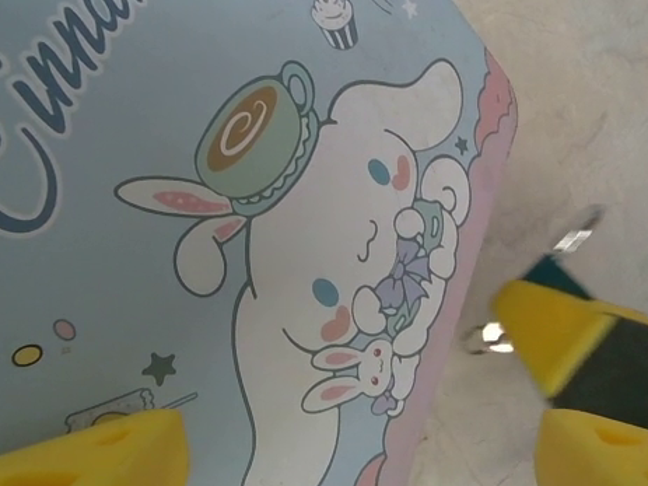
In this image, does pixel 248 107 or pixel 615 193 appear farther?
pixel 615 193

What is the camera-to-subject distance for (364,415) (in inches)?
5.03

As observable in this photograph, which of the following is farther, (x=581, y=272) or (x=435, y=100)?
(x=581, y=272)

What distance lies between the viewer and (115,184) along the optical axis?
95 millimetres

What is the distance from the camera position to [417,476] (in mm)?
244

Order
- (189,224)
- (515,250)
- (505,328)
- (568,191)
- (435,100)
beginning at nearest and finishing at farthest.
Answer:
1. (189,224)
2. (435,100)
3. (505,328)
4. (515,250)
5. (568,191)

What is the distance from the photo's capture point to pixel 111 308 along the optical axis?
93 millimetres

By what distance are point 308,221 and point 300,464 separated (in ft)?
0.167

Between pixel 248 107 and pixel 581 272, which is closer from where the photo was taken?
pixel 248 107

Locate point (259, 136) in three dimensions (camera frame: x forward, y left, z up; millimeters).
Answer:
(114, 13, 22)

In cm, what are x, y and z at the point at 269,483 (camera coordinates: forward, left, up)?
(11.1, 1.1, -4.8)

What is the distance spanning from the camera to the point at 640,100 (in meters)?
0.458

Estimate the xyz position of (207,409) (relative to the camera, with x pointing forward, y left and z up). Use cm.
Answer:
(10.3, 2.1, -3.1)

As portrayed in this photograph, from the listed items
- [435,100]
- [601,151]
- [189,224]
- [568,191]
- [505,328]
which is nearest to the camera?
[189,224]

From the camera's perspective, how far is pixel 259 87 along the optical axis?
0.114m

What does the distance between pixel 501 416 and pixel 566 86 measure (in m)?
0.231

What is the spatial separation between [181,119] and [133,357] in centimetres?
4.3

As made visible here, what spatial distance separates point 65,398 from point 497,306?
0.156m

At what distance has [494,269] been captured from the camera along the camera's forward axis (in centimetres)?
29.6

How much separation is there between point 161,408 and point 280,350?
2.6cm

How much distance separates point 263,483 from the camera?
4.32 inches

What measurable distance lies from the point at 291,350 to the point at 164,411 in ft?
0.107

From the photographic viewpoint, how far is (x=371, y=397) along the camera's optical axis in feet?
0.425
